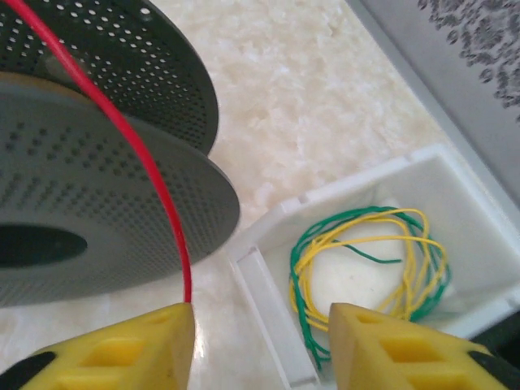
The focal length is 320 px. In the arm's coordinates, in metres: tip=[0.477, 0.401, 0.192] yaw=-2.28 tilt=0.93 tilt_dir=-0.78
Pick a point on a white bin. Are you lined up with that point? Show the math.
White bin: pixel (456, 187)
Spot straight below the gripper: (242, 346)
Offset right in the picture: about 0.155 m
Offset up in the picture: about 0.104 m
Picture right, in the arm's axes = (cos(yaw), sin(yaw)) = (cos(-2.28), sin(-2.28)) = (-0.651, -0.759)
Picture up, in the arm's axes = (-sin(yaw), cos(yaw)) = (0.759, -0.651)
Move = offset right * picture right + offset up * picture up = 0.155 * (-0.651, -0.759) + 0.104 * (0.759, -0.651) = (-0.022, -0.185) m
Target = tip + move = (0.477, 0.401) + (-0.022, -0.185) = (0.455, 0.216) m
Length of the move = sqrt((-0.022)^2 + (-0.185)^2) = 0.186 m
Lined up (within 0.02 m)? 0.186 >= 0.02, so no
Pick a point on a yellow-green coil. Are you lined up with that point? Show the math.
Yellow-green coil: pixel (297, 277)
Spot straight below the gripper: (242, 346)
Offset right in the picture: about 0.041 m
Offset up in the picture: about 0.049 m
Picture right, in the arm's axes = (cos(yaw), sin(yaw)) = (cos(-2.28), sin(-2.28)) = (-0.651, -0.759)
Picture up, in the arm's axes = (-sin(yaw), cos(yaw)) = (0.759, -0.651)
Move = offset right * picture right + offset up * picture up = 0.041 * (-0.651, -0.759) + 0.049 * (0.759, -0.651) = (0.010, -0.063) m
Target = tip + move = (0.477, 0.401) + (0.010, -0.063) = (0.487, 0.338) m
Length of the move = sqrt(0.010^2 + (-0.063)^2) = 0.064 m
Lined up (within 0.02 m)? 0.064 >= 0.02, so no
